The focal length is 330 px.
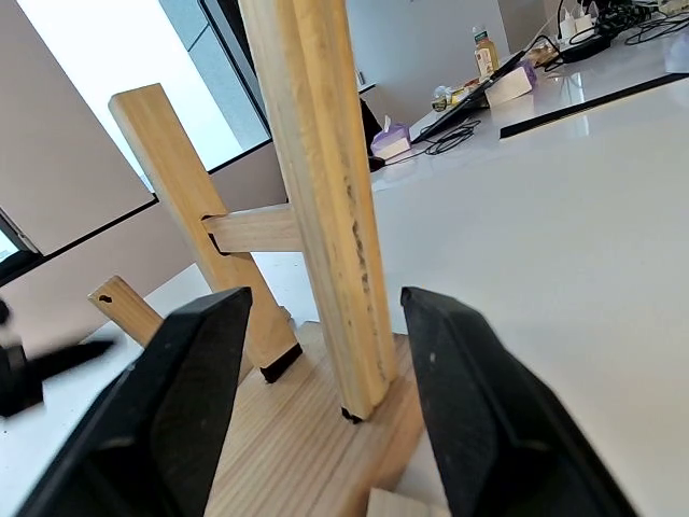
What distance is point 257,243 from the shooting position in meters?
0.196

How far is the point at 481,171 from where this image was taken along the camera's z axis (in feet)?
1.568

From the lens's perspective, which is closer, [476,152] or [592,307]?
[592,307]

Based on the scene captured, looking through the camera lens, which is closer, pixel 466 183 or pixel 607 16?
pixel 466 183

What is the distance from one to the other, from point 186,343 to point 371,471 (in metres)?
0.129

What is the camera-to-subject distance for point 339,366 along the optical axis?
172 mm

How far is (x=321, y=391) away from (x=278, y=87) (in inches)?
6.78

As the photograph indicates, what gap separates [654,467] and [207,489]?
0.162 metres

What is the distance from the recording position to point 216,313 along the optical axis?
0.082 m

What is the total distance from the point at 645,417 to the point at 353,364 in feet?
0.420

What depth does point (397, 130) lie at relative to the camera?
2.805 feet

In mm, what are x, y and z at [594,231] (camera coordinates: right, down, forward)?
(203, -37, 255)

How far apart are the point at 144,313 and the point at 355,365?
0.583ft

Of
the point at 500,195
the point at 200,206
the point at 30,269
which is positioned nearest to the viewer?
the point at 200,206

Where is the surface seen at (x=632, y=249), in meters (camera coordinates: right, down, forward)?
(0.203, -0.019, 0.222)

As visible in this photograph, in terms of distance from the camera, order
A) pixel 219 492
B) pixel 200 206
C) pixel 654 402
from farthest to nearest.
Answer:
pixel 200 206, pixel 219 492, pixel 654 402

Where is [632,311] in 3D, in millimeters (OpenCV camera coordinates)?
(168, 19, 183)

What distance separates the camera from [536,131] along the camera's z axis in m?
0.511

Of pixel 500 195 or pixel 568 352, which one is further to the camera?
pixel 500 195

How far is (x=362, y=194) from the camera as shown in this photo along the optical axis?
0.463 ft

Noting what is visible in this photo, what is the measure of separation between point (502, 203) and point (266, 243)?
0.966 ft

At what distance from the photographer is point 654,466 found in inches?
4.87

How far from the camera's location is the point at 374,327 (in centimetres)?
16.8
